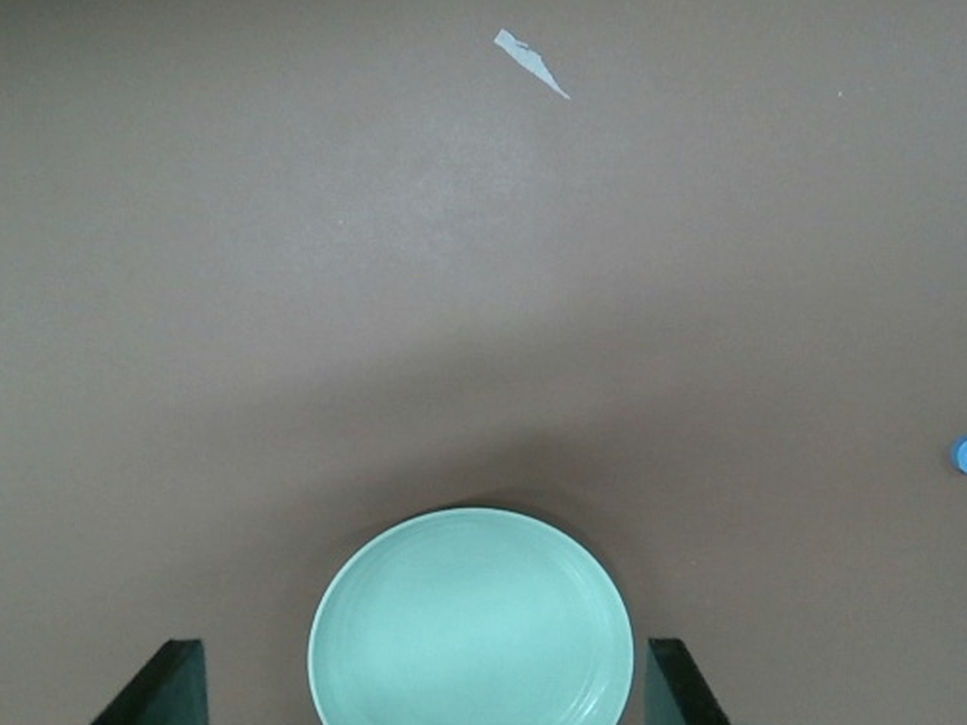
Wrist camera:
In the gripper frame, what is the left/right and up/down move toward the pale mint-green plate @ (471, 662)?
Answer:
right 0.8cm, down 14.7cm
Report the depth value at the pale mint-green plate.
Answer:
about 47.1cm
